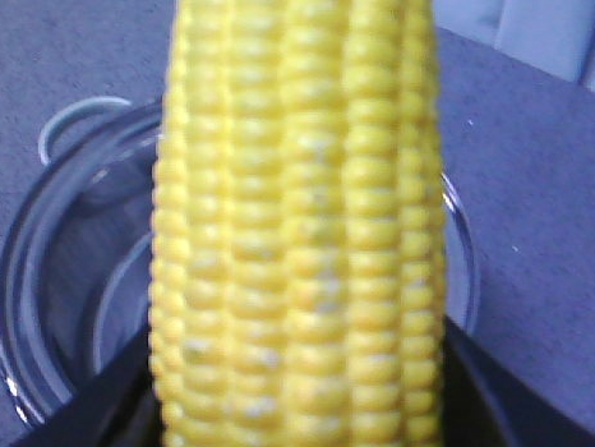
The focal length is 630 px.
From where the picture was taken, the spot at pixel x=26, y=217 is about 32.6cm away.
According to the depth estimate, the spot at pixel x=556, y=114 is 56.1cm from the camera.
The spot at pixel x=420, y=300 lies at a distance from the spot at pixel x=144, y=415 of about 4.1cm.
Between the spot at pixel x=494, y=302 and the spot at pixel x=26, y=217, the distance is 31.3cm.
